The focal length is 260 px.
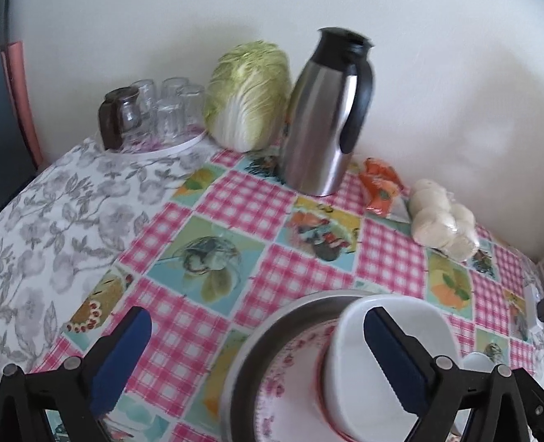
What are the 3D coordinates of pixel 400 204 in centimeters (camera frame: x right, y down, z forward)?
(22.5, -3.2, 40.5)

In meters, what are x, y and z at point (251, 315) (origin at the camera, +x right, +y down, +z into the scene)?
(-0.022, 0.106, 0.270)

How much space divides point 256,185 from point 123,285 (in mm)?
263

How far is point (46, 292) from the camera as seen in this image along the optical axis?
0.224m

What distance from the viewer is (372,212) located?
1.392 feet

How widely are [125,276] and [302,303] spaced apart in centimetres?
21.4

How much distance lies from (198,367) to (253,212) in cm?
22.9

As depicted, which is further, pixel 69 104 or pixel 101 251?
pixel 69 104

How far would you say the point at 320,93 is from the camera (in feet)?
1.063

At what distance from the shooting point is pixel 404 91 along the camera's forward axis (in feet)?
1.392

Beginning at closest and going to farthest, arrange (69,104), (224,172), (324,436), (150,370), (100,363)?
(100,363) → (324,436) → (150,370) → (224,172) → (69,104)

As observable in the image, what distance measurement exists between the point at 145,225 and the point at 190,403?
0.798 feet

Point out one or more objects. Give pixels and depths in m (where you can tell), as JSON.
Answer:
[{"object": "napa cabbage", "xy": [248, 96], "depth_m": 0.369}, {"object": "stacked white bowl", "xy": [358, 381]}, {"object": "white tray", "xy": [178, 143], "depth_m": 0.456}, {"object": "steel thermos jug", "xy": [323, 118], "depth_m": 0.342}]

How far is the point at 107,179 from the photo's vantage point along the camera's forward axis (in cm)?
38.3

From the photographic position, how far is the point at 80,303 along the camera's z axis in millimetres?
232

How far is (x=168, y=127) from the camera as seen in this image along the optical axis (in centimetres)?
43.9

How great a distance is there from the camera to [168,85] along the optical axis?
1.603ft

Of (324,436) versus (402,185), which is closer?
(324,436)
